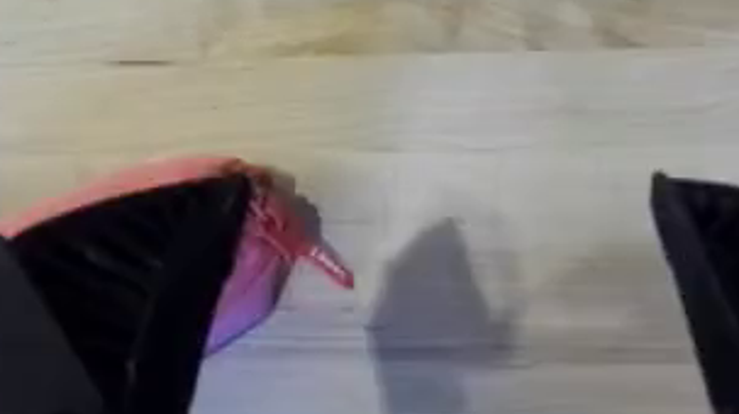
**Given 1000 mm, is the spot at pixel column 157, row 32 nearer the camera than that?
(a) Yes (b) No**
(a) Yes

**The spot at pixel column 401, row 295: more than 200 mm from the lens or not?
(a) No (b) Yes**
(b) Yes

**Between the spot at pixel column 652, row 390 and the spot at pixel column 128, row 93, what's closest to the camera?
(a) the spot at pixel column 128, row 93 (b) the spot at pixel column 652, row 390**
(b) the spot at pixel column 652, row 390

